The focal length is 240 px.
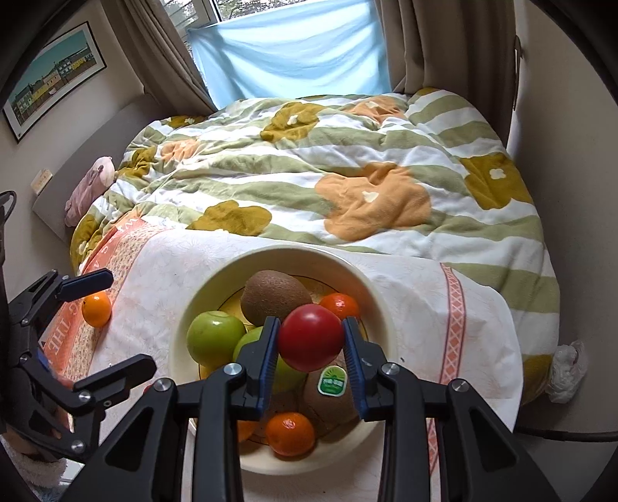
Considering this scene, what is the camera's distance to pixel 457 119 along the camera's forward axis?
1.839 feet

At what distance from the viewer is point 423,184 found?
47.7cm

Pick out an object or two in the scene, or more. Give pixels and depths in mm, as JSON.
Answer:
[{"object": "glossy round red tomato", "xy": [311, 336], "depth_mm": 101}]

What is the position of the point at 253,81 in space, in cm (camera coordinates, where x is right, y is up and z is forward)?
(-33.9, 110.3, 108.9)

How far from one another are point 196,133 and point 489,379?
53.79 inches

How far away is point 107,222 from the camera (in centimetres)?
77.1

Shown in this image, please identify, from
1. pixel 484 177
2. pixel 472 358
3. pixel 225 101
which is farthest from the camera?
pixel 225 101

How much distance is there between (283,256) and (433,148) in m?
0.54

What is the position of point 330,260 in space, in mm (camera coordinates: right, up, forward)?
(18, 4, 204)

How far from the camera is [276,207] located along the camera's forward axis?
56.6 cm

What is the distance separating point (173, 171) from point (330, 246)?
80.5 cm

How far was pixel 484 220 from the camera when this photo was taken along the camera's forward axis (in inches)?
16.05

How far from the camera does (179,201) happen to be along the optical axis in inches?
28.90

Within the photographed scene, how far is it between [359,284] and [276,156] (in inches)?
24.14

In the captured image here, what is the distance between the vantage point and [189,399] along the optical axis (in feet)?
0.21

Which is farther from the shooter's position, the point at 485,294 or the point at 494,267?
the point at 494,267

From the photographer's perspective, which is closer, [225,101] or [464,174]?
[464,174]

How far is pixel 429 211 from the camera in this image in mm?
453
